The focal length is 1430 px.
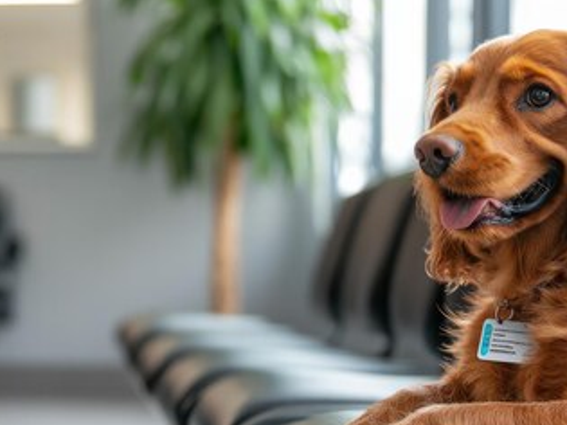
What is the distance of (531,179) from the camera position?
1.55 meters

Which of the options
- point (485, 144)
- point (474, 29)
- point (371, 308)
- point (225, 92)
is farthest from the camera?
point (225, 92)

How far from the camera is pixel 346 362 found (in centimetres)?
325

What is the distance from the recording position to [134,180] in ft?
23.5

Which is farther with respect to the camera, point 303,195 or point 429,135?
point 303,195

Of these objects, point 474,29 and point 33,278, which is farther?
point 33,278

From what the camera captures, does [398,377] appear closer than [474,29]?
Yes

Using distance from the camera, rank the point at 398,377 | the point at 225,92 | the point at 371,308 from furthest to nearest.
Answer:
the point at 225,92 > the point at 371,308 > the point at 398,377

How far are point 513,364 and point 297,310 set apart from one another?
18.5 ft

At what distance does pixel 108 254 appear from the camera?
7167mm

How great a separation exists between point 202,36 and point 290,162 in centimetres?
70

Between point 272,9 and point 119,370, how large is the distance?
1.98 metres

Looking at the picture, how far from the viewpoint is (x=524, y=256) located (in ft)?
5.23

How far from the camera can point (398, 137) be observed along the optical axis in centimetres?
604

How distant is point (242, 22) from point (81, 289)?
66.6 inches

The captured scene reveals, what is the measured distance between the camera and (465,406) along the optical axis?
143 cm

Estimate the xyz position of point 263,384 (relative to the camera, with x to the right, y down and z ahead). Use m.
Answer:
(-0.03, 0.30, 2.51)

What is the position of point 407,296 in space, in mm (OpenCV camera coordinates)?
(281, 190, 3262)

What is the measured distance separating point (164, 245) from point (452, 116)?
221 inches

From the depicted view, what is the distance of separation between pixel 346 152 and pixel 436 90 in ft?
17.1

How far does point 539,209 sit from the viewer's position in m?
1.58

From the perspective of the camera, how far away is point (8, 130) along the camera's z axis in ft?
23.2

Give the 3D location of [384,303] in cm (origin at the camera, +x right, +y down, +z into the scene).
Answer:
(26, 23, 364)
